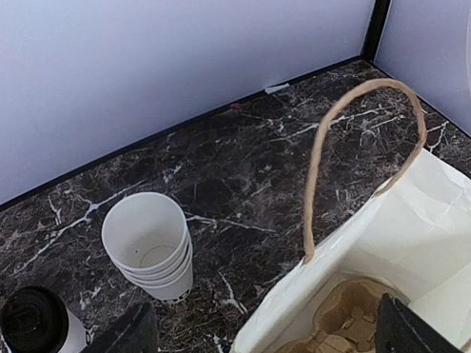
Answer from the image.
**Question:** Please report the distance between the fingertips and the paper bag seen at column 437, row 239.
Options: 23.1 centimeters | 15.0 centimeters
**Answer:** 23.1 centimeters

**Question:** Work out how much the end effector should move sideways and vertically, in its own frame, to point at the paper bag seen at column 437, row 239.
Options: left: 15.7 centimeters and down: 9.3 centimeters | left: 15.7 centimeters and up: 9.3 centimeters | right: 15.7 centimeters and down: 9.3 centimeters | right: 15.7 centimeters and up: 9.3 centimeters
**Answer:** right: 15.7 centimeters and down: 9.3 centimeters

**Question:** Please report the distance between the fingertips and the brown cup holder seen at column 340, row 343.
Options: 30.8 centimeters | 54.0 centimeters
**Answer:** 30.8 centimeters

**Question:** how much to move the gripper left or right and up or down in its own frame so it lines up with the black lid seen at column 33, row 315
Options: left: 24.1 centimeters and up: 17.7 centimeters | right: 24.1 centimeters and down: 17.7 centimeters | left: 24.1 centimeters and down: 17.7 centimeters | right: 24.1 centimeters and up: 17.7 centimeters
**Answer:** left: 24.1 centimeters and down: 17.7 centimeters

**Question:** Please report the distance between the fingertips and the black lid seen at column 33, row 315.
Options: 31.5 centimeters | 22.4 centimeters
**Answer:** 31.5 centimeters

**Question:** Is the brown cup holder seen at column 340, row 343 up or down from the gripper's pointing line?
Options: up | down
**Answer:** down

